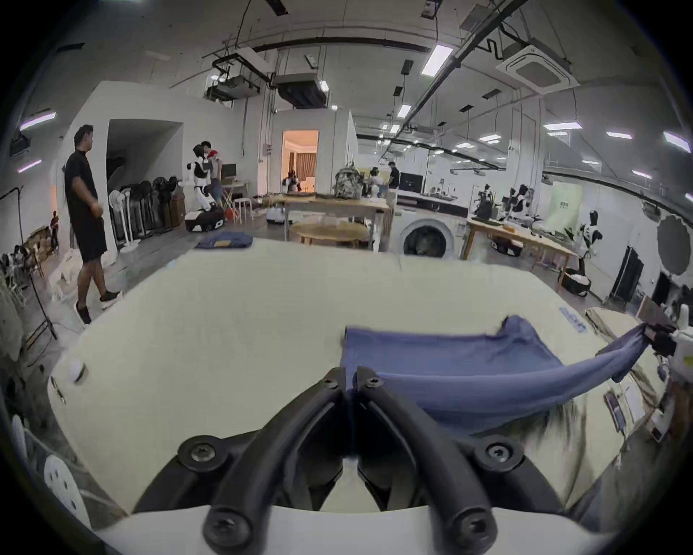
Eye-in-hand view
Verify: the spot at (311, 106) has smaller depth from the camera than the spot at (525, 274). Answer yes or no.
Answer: No
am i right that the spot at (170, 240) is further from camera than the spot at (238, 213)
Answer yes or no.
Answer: No
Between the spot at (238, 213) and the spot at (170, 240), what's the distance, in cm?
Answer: 161
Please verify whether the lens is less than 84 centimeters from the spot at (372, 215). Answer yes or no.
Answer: No
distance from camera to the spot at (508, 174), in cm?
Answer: 473
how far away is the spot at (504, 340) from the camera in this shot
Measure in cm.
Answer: 45
